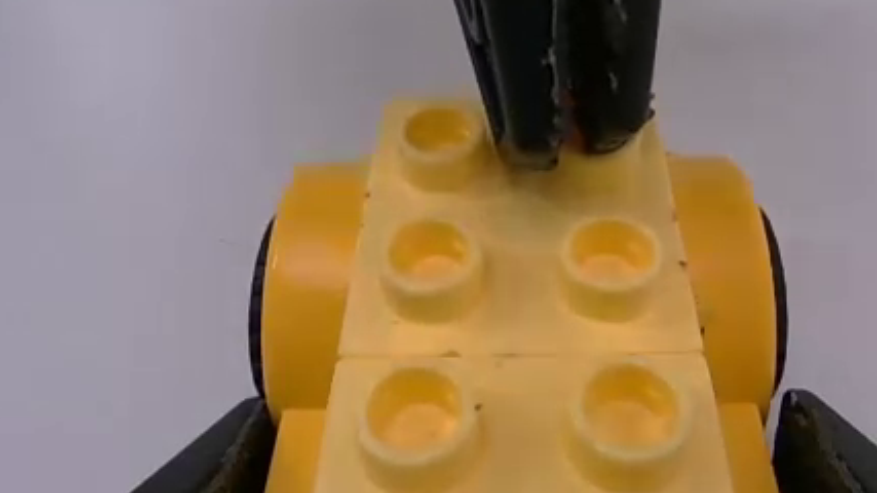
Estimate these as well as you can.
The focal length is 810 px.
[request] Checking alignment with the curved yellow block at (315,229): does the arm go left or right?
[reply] Left
